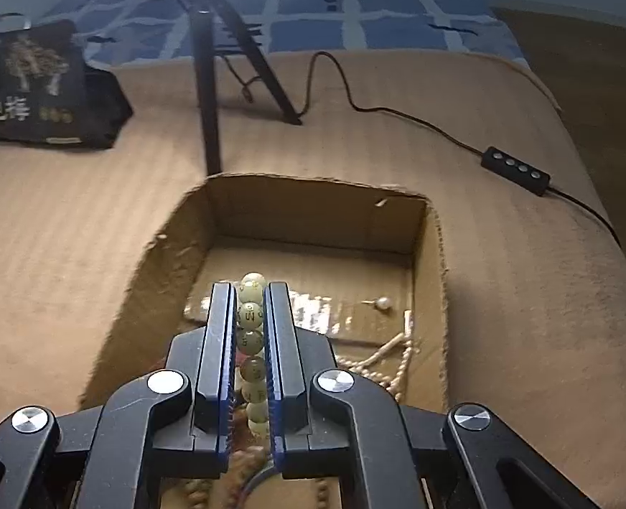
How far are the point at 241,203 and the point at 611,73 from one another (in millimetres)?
1440

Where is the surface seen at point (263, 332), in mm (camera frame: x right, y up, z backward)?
(-14, -22, -124)

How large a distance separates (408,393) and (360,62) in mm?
412

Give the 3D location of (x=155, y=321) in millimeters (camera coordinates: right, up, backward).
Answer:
(-97, -45, -263)

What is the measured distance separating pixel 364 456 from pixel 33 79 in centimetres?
48.7

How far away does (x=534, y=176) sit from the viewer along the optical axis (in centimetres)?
35.9

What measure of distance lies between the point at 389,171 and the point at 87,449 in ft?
1.18

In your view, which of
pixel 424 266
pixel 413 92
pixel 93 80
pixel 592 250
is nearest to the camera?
pixel 424 266

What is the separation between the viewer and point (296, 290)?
307 millimetres

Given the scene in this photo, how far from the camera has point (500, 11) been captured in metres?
1.40

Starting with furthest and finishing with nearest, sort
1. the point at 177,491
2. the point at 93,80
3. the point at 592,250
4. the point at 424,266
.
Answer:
the point at 93,80
the point at 592,250
the point at 424,266
the point at 177,491

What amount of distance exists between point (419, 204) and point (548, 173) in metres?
0.20

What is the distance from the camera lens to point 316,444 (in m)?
0.07

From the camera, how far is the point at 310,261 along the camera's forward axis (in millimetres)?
321

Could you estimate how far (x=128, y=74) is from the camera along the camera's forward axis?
1.707ft

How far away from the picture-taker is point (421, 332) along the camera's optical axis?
260mm

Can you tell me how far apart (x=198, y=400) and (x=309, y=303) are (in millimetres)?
224

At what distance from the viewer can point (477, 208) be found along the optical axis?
35.8cm

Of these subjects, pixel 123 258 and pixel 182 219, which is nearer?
pixel 182 219

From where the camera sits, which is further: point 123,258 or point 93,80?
point 93,80

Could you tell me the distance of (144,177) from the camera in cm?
39.6

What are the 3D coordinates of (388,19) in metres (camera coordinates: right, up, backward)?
(0.130, 0.363, -0.622)

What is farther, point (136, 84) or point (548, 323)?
point (136, 84)
